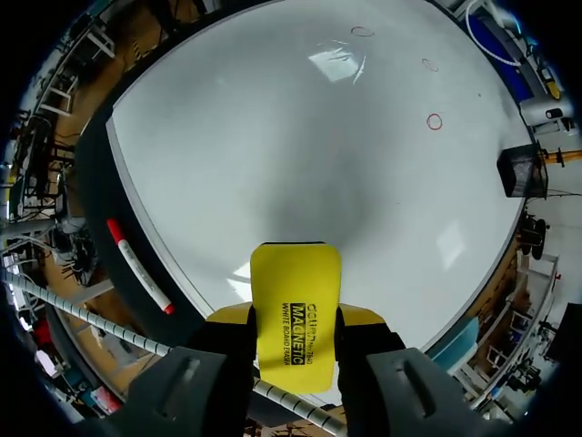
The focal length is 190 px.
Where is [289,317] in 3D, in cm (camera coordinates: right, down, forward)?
(-0.3, 4.7, 8.8)

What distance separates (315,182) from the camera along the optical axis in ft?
0.56

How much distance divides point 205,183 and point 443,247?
0.27 m

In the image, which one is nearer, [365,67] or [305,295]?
[305,295]

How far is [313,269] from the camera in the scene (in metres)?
0.09

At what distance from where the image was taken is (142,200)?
6.47 inches

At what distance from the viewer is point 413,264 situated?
178 millimetres

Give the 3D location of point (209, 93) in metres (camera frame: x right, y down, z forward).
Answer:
(-0.094, -0.142, 0.160)

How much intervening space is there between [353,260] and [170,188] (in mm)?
197

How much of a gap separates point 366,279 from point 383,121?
0.17 meters

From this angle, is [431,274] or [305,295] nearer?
[305,295]

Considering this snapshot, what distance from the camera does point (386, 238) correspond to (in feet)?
0.57

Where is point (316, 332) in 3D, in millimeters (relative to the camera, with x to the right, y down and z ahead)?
(11, 57, 88)

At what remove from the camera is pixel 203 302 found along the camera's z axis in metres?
0.17

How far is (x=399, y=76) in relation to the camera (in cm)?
16.3

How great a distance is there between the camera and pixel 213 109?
0.529 feet

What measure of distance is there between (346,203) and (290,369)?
141mm

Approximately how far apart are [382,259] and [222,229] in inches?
6.23

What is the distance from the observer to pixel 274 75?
161 millimetres

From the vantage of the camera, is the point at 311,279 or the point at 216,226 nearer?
the point at 311,279

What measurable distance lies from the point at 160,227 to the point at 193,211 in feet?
0.15
